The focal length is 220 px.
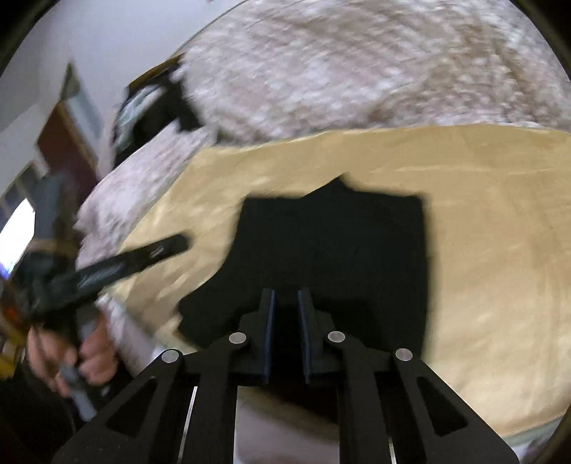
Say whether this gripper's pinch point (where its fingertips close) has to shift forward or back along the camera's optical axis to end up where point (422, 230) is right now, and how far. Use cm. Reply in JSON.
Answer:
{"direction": "forward", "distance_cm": 3.2}

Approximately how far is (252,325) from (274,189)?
0.283 m

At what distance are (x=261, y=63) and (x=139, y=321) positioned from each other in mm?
611

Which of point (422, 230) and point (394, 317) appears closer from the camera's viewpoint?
point (394, 317)

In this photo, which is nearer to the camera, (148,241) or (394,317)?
(394,317)

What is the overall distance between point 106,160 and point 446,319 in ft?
3.626

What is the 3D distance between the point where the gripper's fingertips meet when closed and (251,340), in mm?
52

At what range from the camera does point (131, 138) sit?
56.6 cm

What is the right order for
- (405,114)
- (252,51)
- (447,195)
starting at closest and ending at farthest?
(447,195) < (405,114) < (252,51)

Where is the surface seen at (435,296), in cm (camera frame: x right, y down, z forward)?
(10.8, 4.1, 12.5)

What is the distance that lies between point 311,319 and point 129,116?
2.469 feet

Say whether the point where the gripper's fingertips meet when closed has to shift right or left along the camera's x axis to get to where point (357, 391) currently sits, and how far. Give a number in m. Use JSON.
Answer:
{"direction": "right", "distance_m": 0.021}

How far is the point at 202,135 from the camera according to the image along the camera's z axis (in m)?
0.592

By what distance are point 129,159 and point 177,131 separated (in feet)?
0.539

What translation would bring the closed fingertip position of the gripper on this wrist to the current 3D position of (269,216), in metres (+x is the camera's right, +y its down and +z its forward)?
(-0.017, -0.060, 0.102)

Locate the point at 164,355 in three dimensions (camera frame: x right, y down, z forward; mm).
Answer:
(-44, 43, 63)

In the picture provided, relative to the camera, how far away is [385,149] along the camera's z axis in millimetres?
304

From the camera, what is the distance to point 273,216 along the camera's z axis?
23.0 cm

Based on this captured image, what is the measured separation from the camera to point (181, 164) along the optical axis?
52.6 centimetres

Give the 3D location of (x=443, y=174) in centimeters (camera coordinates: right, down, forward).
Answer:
(19.9, -8.1, 21.2)

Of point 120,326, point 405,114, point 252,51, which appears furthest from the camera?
point 252,51

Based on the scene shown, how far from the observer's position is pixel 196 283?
0.798ft

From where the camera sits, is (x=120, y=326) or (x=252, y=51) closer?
(x=120, y=326)

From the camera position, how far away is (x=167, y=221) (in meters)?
0.406

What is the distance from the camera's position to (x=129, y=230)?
1.373ft

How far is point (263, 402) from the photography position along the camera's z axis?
0.121 meters

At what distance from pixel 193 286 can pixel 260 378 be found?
0.670 ft
